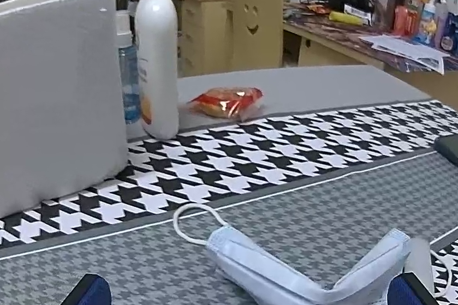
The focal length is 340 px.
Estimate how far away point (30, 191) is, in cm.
23.3
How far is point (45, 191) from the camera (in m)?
0.242
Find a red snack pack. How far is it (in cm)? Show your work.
Pixel: (222, 102)
Edge pixels: (189, 103), (256, 104)
Apparent size = √((256 - 189)² + (104 - 103)²) = 67 px
Real size ≈ 8.0 cm
Depth = focal length × real size / apparent size = 340 × 8.0 / 67 = 40.6 cm
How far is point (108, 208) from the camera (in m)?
0.252
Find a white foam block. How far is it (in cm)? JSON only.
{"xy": [10, 92], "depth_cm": 18.3}
